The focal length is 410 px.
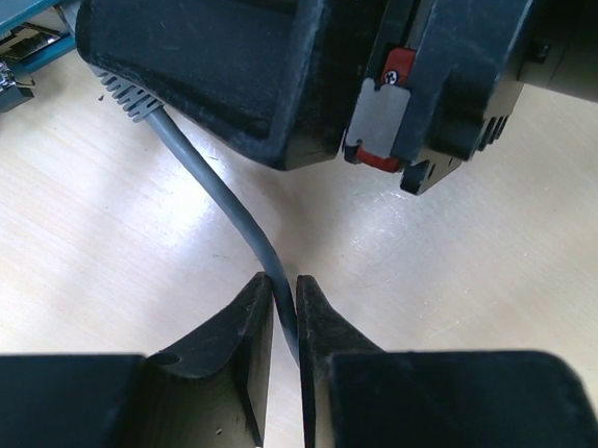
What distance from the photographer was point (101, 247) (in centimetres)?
15.5

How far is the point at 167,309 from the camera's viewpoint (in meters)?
0.162

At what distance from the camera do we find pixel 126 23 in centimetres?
9.2

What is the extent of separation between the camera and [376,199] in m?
0.149

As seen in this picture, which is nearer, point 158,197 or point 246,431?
point 246,431

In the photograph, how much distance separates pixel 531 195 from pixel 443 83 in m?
0.103

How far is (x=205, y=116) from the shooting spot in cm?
7.5

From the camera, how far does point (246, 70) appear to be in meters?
0.076

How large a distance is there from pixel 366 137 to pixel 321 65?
0.63 inches

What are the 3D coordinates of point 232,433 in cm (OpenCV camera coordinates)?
(-1.1, 3.6, 6.9)

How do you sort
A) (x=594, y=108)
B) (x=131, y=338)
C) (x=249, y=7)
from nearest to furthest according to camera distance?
1. (x=249, y=7)
2. (x=594, y=108)
3. (x=131, y=338)

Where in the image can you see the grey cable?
(221,199)

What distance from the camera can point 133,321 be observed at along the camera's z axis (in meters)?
0.164

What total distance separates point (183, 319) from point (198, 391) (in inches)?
4.79

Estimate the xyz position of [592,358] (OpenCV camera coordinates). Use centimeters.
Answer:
(12.2, 5.6, 16.6)

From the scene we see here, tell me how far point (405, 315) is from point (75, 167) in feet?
0.447

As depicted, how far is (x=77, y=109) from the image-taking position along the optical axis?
0.463 ft

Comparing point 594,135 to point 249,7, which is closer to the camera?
point 249,7
